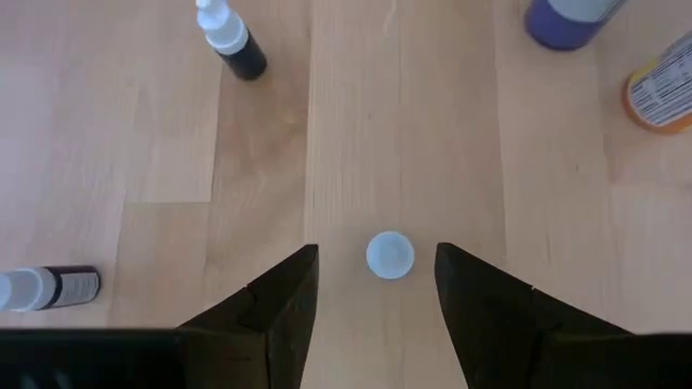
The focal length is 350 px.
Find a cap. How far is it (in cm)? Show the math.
Position in the image: (390, 254)
Endpoints: (390, 231), (390, 279)
Size in pixels = 279 - 231 = 48 px
Real size ≈ 1.7 cm
Distance = focal length × real size / size in pixels = 350 × 1.7 / 48 = 12.4 cm
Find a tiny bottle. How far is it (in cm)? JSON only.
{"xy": [656, 90], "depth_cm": 14.2}
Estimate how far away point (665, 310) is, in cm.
14.6
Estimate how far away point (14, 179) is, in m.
0.187
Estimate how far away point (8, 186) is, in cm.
18.7
